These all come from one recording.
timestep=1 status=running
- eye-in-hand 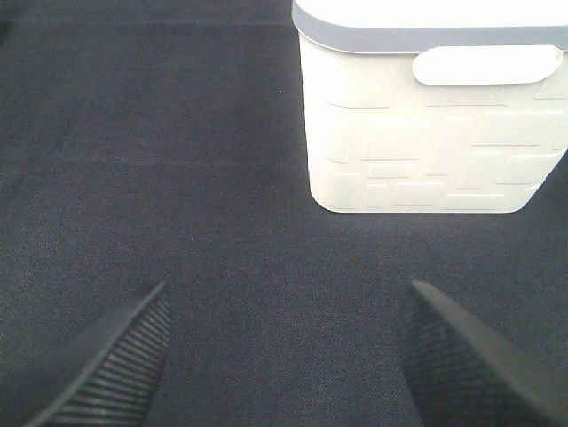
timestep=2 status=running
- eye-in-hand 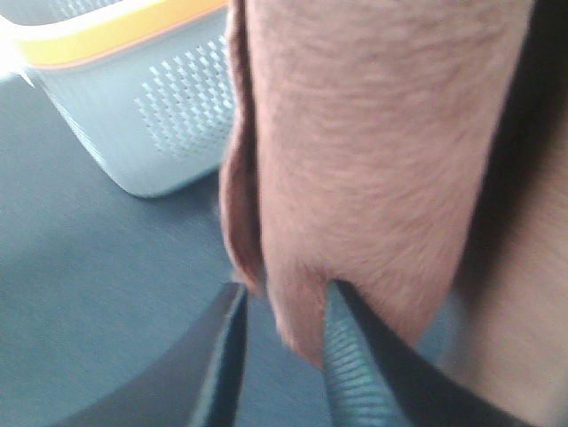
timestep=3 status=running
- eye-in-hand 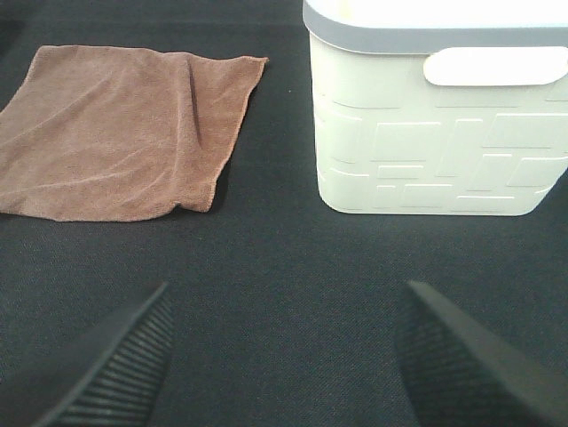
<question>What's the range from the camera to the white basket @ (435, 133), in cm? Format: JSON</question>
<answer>{"estimate_cm": 32.1}</answer>
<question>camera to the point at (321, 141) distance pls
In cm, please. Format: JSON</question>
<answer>{"estimate_cm": 36.1}</answer>
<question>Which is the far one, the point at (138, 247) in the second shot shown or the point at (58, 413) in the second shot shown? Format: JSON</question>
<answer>{"estimate": "point at (138, 247) in the second shot shown"}</answer>
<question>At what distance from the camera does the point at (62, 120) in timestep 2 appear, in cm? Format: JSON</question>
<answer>{"estimate_cm": 45.7}</answer>
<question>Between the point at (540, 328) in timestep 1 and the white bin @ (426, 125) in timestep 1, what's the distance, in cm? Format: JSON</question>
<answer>{"estimate_cm": 19.1}</answer>
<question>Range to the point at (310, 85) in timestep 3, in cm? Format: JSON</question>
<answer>{"estimate_cm": 54.5}</answer>
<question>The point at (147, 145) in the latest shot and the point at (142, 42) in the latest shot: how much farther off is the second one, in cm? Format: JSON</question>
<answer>{"estimate_cm": 12.0}</answer>
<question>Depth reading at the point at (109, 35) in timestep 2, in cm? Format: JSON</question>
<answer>{"estimate_cm": 26.2}</answer>
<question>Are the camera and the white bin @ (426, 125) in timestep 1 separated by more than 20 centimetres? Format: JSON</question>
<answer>{"estimate": true}</answer>
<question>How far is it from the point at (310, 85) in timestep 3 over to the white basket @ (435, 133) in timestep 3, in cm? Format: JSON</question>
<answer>{"estimate_cm": 25.4}</answer>
